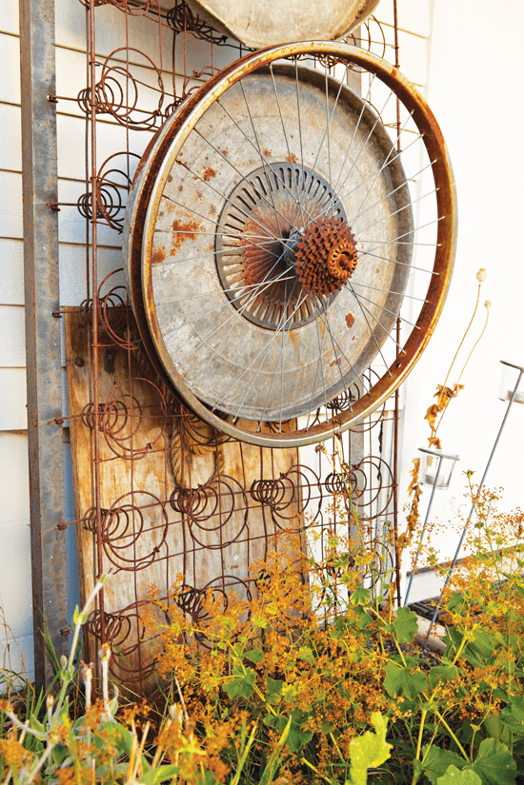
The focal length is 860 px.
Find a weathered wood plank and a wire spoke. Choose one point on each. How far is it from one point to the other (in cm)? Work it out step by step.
Weathered wood plank: at (145, 497), depth ≈ 136.1 cm
Wire spoke: at (285, 137), depth ≈ 132.0 cm
Difference across the image ≈ 59.9 cm
Depth difference = 136.1 − 132.0 = 4.1 cm
Distance = √(difference across the image² + depth difference²) = √(59.9² + 4.1²) = 60.0 cm
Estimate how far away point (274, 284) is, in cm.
135.0
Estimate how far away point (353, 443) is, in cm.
167.5
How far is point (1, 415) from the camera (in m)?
1.331
